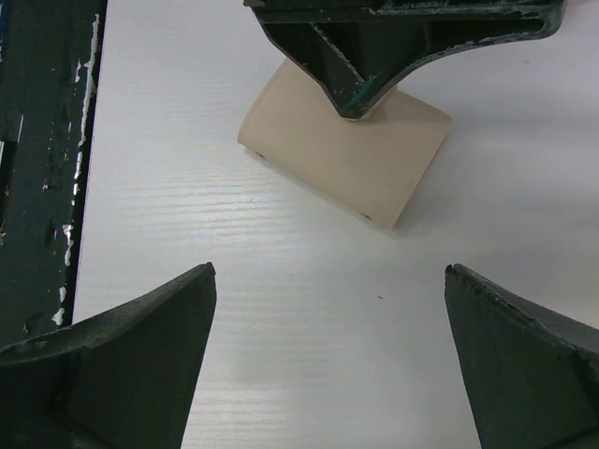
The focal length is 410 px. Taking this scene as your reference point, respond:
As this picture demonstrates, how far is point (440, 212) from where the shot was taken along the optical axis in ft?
0.774

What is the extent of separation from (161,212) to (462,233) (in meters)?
0.179

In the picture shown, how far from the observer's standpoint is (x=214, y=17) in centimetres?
27.7

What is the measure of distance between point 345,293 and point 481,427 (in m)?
0.123

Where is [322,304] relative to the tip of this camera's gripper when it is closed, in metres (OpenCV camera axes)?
(0.002, 0.028, 0.079)

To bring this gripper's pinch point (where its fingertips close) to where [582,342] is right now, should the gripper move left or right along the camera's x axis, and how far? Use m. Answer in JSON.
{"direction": "right", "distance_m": 0.043}

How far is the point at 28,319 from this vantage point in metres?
0.235

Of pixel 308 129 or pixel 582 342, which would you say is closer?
pixel 582 342

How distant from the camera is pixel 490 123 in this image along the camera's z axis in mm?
248

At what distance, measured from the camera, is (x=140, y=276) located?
238 mm

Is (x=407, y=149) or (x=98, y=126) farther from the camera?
(x=98, y=126)

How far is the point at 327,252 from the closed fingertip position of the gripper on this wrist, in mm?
86

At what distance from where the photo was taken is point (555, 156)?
24.0 centimetres

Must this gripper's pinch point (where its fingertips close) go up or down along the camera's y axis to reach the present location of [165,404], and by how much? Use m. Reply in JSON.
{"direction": "down", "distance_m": 0.029}

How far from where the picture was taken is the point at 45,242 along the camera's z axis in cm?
24.5

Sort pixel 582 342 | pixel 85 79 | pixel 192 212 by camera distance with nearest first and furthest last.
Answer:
pixel 582 342
pixel 192 212
pixel 85 79

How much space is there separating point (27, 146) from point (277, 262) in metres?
0.170

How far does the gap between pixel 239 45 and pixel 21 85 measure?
0.456 feet

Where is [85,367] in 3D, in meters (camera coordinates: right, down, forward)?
(-0.037, 0.025, 0.074)

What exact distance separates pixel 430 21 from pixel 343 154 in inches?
4.15

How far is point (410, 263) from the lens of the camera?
23.0cm

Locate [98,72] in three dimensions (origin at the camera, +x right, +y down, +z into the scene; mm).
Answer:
(-129, -98, 272)

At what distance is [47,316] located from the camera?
235 millimetres

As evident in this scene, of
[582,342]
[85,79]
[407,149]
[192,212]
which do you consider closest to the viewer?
[582,342]

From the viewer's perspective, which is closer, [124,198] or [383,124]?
[383,124]

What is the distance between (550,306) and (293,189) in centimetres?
16.4

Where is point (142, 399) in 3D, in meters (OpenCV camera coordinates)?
(-0.036, 0.040, 0.095)
